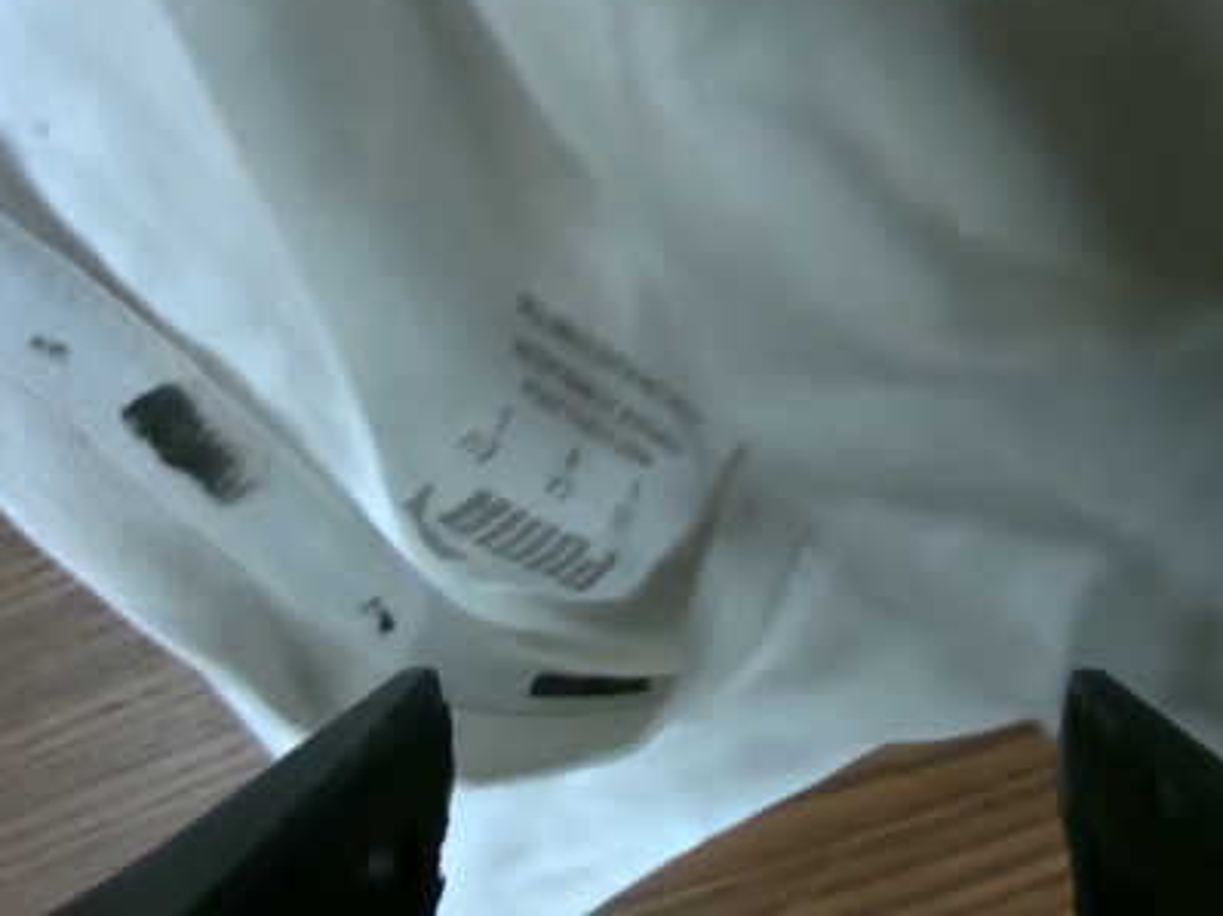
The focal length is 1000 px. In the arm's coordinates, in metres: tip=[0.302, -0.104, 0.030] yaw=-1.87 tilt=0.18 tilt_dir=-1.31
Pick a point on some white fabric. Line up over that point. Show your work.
White fabric: at (861, 118)
Spot straight below the gripper: (704, 486)
Gap right in the picture ≈ 0.020 m
Gap up in the picture ≈ 0.050 m
Picture right, in the arm's axes = (cos(yaw), sin(yaw)) = (cos(-1.87), sin(-1.87)) = (-0.295, -0.956)
Picture up, in the arm's axes = (-sin(yaw), cos(yaw)) = (0.956, -0.295)
Move = gap right × picture right + gap up × picture up = 0.020 × (-0.295, -0.956) + 0.050 × (0.956, -0.295) = (0.042, -0.034) m
Target = tip + move = (0.302, -0.104) + (0.042, -0.034) = (0.344, -0.138) m
Length of the move = √(0.042² + (-0.034)²) = 0.054 m
Lined up before moving (within 0.02 m)? 0.054 ≥ 0.02, so no
